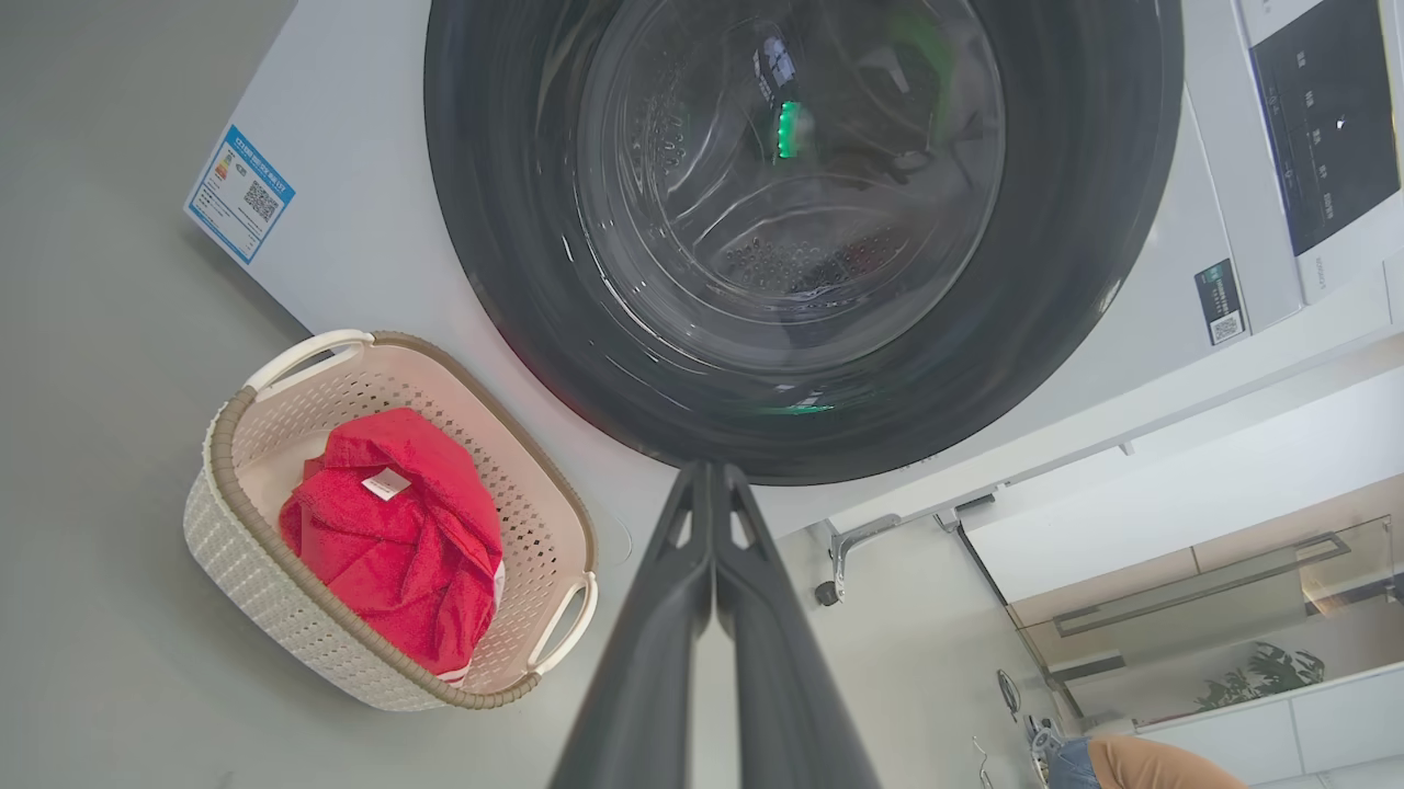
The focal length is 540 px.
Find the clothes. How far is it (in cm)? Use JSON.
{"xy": [383, 548], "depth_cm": 41.0}
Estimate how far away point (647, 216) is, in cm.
44.9
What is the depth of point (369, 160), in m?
0.420
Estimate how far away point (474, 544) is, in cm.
44.8
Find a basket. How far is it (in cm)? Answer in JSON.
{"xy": [252, 548], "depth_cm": 29.9}
